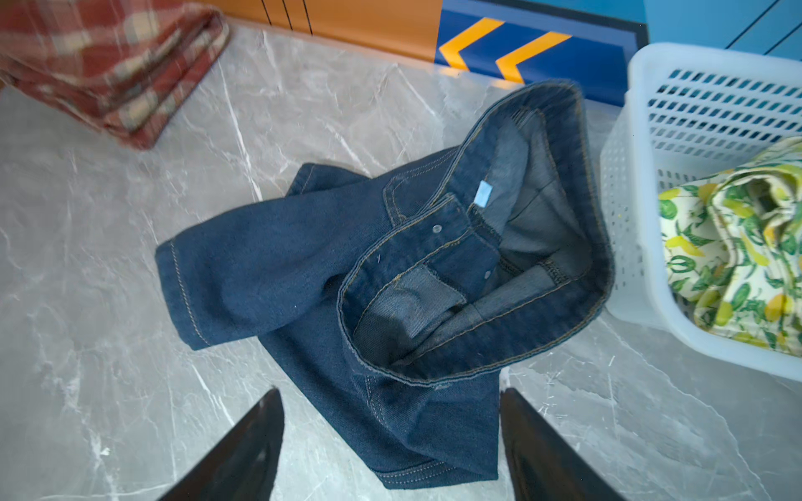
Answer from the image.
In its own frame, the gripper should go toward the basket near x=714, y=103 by 33.0 centimetres right and 7.7 centimetres up.
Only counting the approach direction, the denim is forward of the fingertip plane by 14.7 centimetres.
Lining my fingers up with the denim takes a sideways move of 0.7 centimetres right.
